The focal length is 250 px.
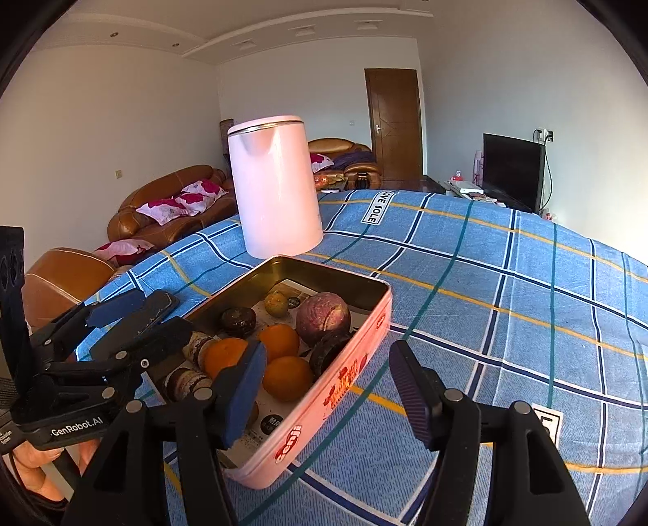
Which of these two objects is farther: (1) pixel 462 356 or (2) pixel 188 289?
(2) pixel 188 289

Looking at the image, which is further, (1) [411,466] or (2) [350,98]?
(2) [350,98]

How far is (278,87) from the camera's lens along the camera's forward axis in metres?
3.417

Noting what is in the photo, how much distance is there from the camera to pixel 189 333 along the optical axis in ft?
0.424

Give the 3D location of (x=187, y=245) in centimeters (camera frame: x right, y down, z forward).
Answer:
(-24.8, -3.6, 40.9)

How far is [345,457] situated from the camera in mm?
129

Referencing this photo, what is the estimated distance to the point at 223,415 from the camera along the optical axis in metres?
0.064

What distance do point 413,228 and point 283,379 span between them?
0.308m

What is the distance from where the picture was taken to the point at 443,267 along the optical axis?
0.311 metres

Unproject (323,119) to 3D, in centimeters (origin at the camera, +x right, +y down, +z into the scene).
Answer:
(-1.9, -239.0, 367.9)

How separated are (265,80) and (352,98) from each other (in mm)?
1501

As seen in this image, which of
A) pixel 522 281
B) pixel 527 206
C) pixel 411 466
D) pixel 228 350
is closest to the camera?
pixel 411 466

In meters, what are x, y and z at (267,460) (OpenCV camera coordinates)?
(-0.032, 0.110, 0.105)

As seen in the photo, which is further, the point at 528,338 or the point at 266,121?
the point at 266,121

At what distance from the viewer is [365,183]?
10.267 ft

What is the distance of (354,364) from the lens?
17.6 cm

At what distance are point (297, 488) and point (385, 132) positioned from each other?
446.5 cm

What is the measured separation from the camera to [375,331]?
0.647 feet

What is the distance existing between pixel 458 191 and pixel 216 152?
3666 mm

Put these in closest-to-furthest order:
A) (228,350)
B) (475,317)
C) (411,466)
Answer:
(411,466) → (228,350) → (475,317)

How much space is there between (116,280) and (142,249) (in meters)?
1.203

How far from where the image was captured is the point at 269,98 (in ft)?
11.531

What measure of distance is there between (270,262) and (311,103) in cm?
419.7
